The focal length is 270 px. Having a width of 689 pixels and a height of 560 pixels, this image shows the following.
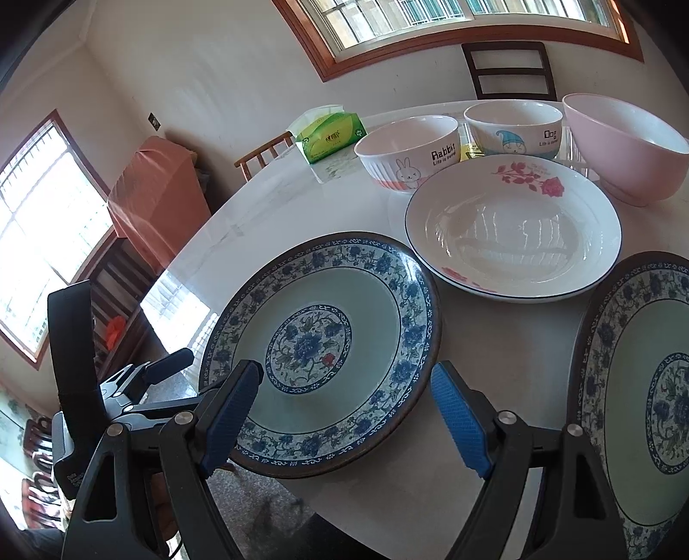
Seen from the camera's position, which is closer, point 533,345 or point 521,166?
point 533,345

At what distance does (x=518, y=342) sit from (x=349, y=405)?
10.5cm

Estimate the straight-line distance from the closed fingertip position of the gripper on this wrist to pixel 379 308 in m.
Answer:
0.061

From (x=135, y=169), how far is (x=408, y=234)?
8.289 feet

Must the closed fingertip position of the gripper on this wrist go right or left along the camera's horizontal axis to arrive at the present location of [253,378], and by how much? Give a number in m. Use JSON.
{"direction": "left", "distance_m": 0.040}

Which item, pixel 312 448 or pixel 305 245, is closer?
pixel 312 448

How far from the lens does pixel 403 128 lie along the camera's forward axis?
0.271 m

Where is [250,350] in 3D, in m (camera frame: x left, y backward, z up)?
(0.077, -0.207, -0.047)

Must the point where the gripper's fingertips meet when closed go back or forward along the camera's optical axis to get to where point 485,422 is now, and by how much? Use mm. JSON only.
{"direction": "back", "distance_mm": 63}

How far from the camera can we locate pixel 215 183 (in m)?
2.093

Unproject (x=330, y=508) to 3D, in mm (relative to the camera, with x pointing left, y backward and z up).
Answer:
(7, -111, -119)

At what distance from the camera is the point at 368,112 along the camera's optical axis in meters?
1.063

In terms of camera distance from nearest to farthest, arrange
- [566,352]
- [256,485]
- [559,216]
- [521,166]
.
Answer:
[566,352]
[559,216]
[521,166]
[256,485]

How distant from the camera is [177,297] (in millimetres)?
379

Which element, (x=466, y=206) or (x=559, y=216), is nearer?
(x=559, y=216)

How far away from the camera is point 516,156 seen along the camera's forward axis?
18.6 centimetres

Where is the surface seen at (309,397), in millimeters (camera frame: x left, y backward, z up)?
(22, -161, -67)

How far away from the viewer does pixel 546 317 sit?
125 mm

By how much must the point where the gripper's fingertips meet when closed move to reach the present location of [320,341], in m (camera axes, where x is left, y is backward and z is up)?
(0.018, -0.057, 0.002)

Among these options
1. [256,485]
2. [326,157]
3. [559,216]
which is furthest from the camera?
[256,485]

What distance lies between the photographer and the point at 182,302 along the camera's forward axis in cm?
35.3

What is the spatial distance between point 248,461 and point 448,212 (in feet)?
0.803

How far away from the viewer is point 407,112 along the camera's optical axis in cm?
50.2

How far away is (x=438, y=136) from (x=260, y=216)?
30.0 cm

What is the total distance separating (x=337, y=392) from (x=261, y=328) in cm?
9.7

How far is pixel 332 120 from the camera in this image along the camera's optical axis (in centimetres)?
43.9

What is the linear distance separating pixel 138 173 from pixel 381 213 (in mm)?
2412
